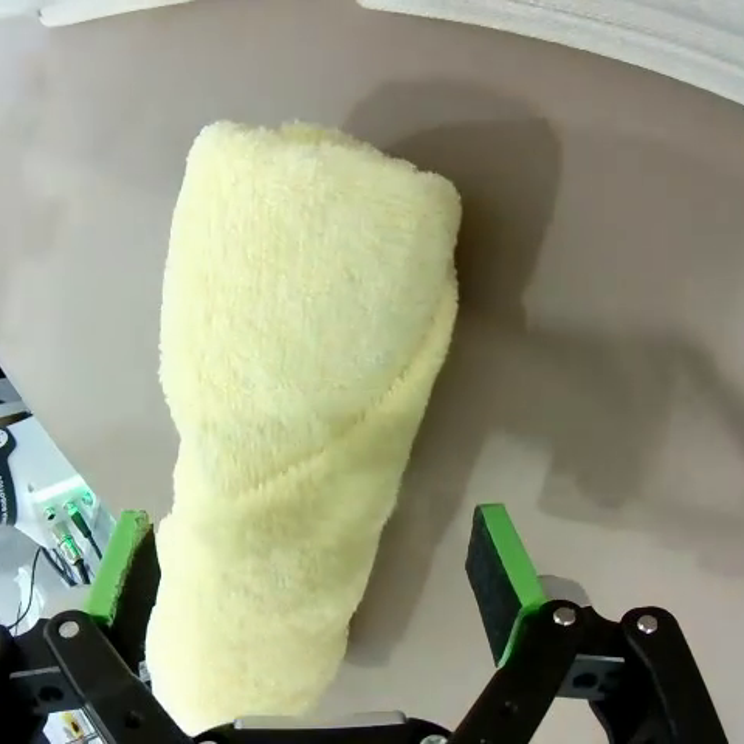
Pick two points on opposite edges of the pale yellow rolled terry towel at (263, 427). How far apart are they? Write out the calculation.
True span: about 6.6 cm
Endpoints: (174, 424), (416, 433)
Apparent span = sqrt((416 - 174)^2 + (433 - 424)^2) = 242 px
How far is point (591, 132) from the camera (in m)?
0.131
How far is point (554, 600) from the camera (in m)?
0.096
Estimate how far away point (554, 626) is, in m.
0.088
